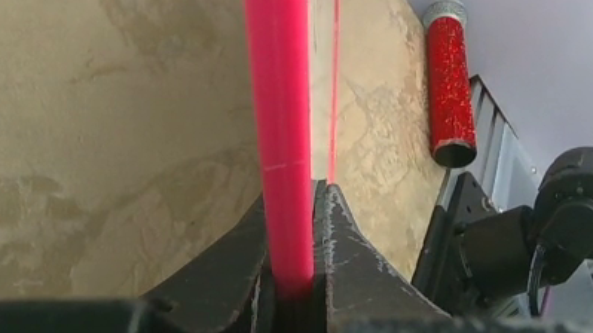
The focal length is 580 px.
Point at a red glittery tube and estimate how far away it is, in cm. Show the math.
Position in the image: (445, 17)
Endpoints: (428, 84), (468, 81)
Size in the image = √((468 − 428)² + (84 − 81)²) = 40 px
Actual size ≈ 4.0 cm
Distance = focal length × actual size ÷ size in the image = 580 × 4.0 ÷ 40 = 58.0 cm
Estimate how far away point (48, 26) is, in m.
0.261
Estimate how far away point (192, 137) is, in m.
0.302
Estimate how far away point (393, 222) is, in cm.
42.8
